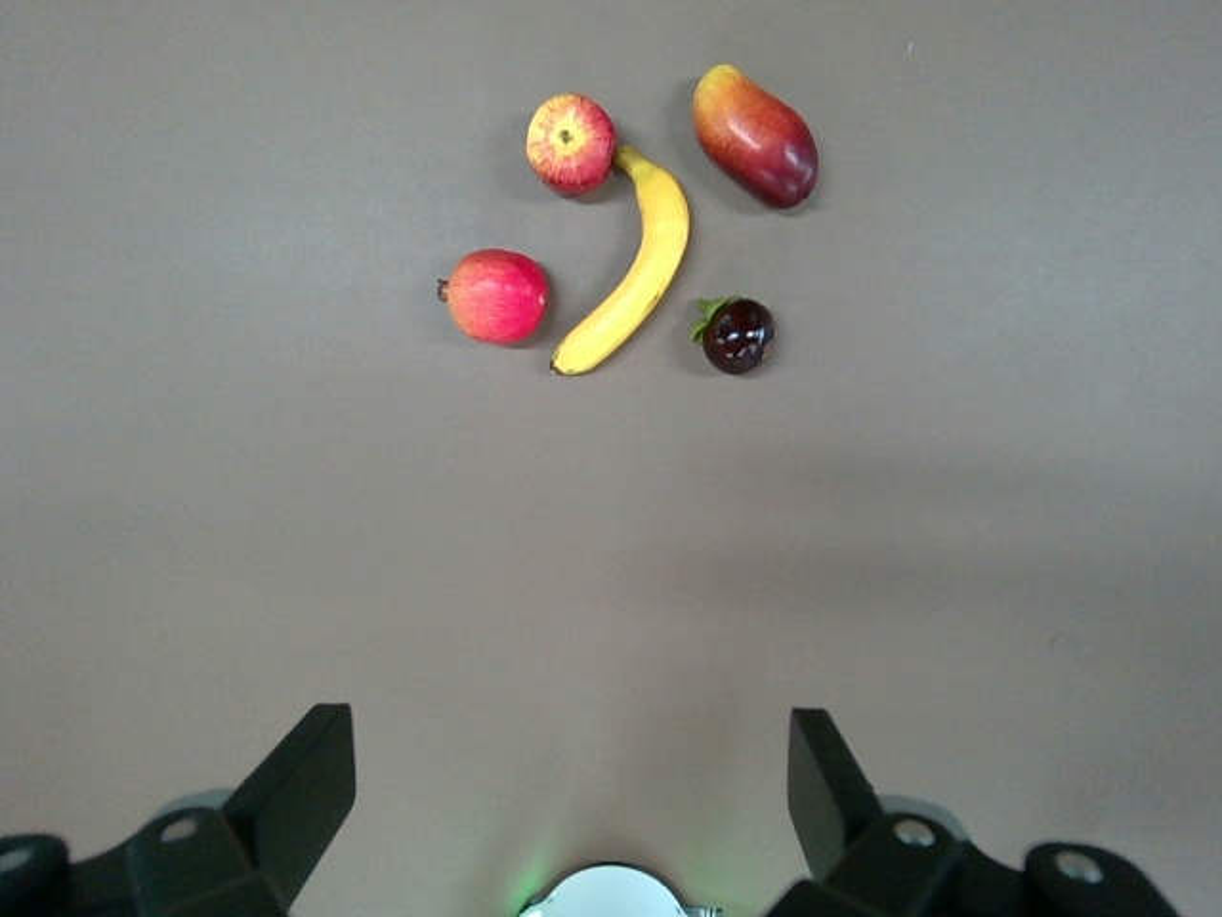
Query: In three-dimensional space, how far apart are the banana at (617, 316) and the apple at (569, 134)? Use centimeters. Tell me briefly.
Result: Just about 14.0cm.
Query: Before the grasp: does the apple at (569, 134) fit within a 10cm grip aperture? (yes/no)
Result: Yes.
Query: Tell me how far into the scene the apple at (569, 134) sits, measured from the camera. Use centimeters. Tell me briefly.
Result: Maybe 55.2cm.
